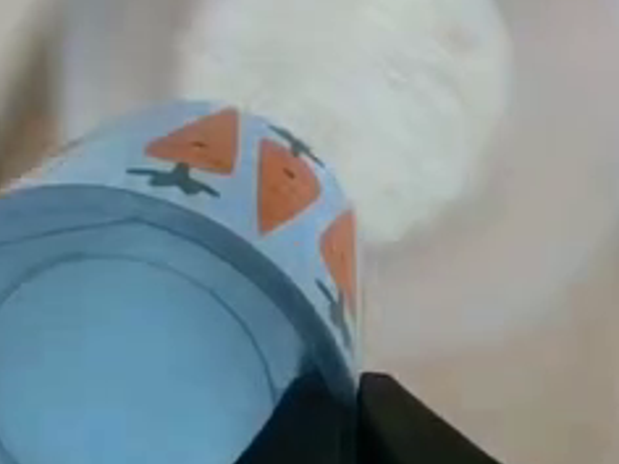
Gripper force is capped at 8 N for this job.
1. Is the spot at pixel <578, 360> at a shallower depth than the spot at pixel <187, 373>? (Y/N)
N
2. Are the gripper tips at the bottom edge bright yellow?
No, they're black.
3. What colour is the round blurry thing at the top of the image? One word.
White
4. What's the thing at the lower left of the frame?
It's a light blue round container, like a cup or bowl, with a fruit or vegetable pattern on its side.
5. Does the spot at pixel <253, 197> appear deeper in the image than the spot at pixel <77, 100>? (Y/N)
N
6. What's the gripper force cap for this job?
The gripper force is capped at 8 N.
